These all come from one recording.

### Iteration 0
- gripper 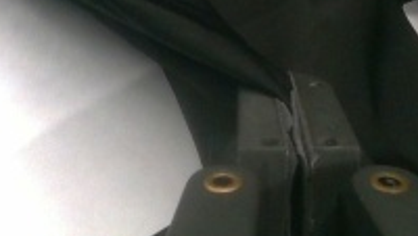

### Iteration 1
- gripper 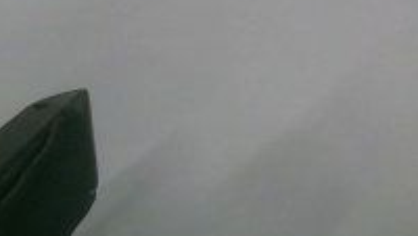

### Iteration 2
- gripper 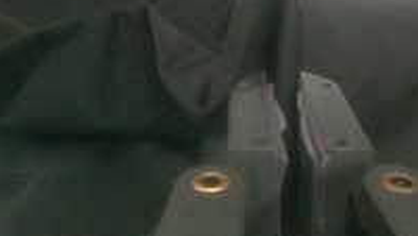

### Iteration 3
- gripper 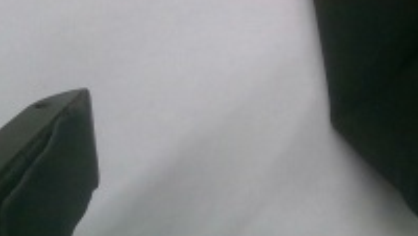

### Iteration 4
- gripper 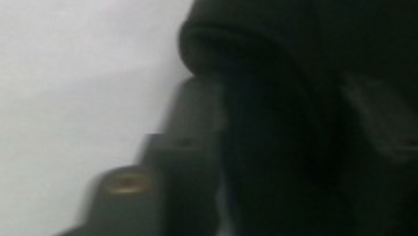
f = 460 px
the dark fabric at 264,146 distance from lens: 96 mm
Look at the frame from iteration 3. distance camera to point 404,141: 140 mm
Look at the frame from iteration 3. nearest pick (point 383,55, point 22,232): point 22,232
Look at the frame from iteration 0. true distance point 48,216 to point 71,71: 46 mm
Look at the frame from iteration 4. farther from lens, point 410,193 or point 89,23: point 89,23
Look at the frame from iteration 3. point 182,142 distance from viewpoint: 148 mm
